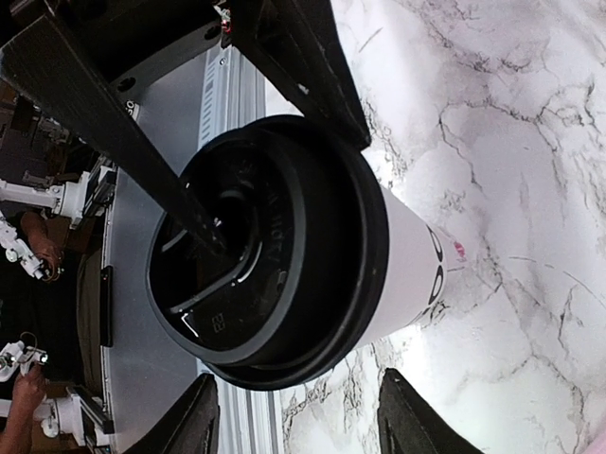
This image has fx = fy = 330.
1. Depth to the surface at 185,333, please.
0.092 m.
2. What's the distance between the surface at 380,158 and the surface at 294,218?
0.148 m.
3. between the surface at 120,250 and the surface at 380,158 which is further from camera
The surface at 120,250.
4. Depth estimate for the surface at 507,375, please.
0.129 m.
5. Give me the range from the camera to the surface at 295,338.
0.075 m.
